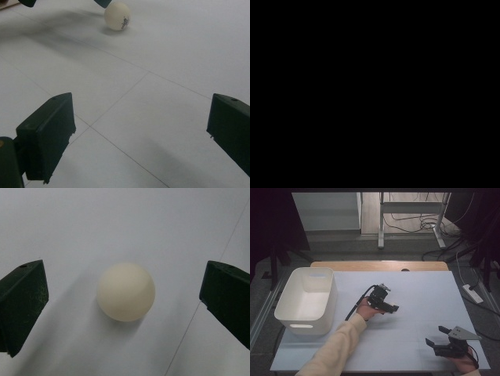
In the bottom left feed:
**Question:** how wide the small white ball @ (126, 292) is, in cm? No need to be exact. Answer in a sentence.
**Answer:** To fit around the small white ball @ (126, 292), the fingers should spread 4 cm.

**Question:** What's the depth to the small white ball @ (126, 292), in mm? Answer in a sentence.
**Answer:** The range from the camera to the small white ball @ (126, 292) is 100 mm.

